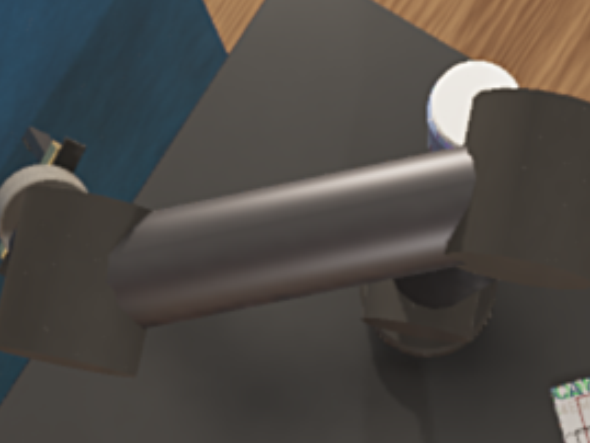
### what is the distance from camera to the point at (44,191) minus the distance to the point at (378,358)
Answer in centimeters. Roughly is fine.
around -47 cm

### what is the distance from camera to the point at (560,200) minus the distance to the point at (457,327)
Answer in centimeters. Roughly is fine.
around -41 cm

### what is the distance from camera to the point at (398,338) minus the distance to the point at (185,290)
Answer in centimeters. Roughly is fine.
around 45 cm

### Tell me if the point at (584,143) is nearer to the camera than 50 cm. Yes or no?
no

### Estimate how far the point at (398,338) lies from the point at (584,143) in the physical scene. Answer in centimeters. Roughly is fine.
around 53 cm

